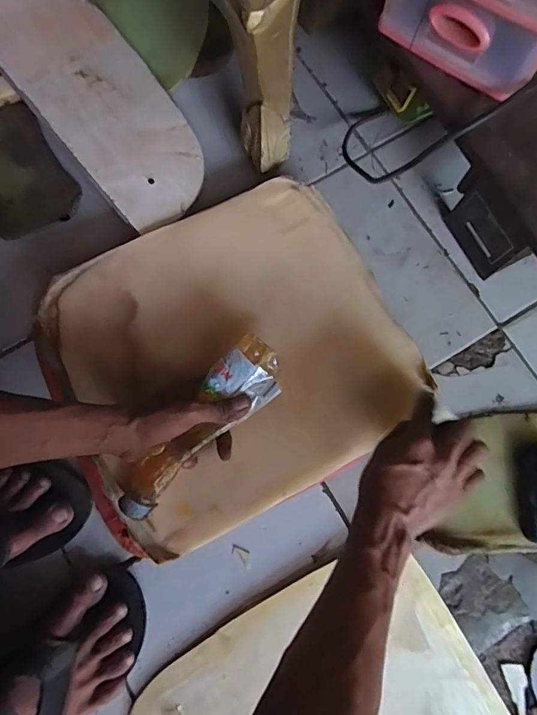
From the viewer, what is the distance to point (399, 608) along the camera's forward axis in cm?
49.9

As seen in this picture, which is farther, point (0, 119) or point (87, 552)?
point (0, 119)

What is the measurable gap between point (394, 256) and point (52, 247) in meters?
0.448

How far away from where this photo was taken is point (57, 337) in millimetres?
514

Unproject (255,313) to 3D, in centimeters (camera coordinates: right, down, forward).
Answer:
(-1.6, -5.2, 52.5)

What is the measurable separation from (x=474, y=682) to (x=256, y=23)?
26.94 inches

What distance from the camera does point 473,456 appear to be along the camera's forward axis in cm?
41.8

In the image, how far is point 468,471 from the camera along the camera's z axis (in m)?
0.416

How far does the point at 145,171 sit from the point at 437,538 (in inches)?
22.06

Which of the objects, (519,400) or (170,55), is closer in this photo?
(519,400)

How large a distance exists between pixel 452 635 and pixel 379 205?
0.528 metres

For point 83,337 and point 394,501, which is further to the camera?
point 83,337

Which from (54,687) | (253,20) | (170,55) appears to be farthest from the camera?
(170,55)

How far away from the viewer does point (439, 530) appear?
1.652 feet

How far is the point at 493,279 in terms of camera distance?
0.585 metres

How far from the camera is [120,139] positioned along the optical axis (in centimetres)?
57.0

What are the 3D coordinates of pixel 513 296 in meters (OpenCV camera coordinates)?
(0.320, -0.079, 0.582)

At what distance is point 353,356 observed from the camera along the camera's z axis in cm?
51.6

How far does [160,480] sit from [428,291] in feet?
1.328

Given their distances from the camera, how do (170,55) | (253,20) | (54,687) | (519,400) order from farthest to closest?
(170,55)
(519,400)
(54,687)
(253,20)

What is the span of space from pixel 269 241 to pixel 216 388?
0.207m

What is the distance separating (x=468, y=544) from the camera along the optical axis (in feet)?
1.654

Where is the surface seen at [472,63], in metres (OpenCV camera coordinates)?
(0.161, -0.232, 0.352)
